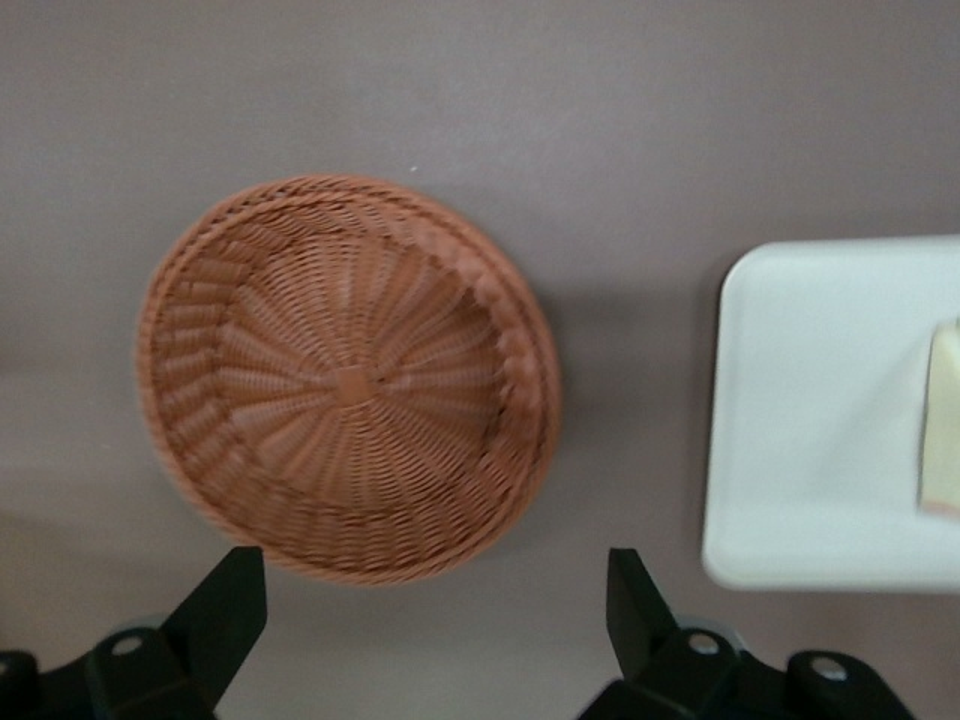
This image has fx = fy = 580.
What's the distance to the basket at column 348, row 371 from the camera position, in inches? 17.0 inches
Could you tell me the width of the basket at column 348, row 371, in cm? 29.0 centimeters
